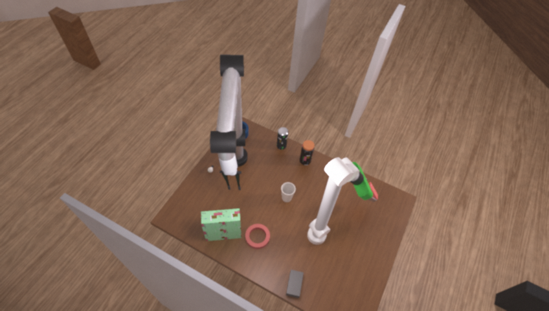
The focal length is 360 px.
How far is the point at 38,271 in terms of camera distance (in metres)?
2.38

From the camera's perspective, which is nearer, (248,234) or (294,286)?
(294,286)

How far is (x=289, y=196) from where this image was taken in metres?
1.67

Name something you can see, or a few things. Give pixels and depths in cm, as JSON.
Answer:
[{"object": "cup", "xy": [288, 190], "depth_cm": 173.6}, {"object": "can", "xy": [282, 138], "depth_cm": 181.9}, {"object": "block", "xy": [294, 284], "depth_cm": 148.8}]

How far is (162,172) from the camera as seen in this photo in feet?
9.35

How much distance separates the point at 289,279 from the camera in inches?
58.93

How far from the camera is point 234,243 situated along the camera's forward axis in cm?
160.7

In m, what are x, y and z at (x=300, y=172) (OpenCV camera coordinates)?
(0.131, 0.085, 1.836)

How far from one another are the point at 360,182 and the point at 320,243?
36.2 cm

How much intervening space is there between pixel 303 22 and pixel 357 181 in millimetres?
1761

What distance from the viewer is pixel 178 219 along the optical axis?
1656mm

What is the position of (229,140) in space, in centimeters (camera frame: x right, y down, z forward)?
(-15.9, -5.4, 126.9)

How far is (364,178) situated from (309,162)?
42.4 cm

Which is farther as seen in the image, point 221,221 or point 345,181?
point 221,221

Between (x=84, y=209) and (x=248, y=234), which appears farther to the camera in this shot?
(x=248, y=234)

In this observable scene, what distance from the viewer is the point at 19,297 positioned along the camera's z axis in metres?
2.28

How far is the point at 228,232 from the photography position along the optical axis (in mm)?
1551

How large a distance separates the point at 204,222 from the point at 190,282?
0.41m
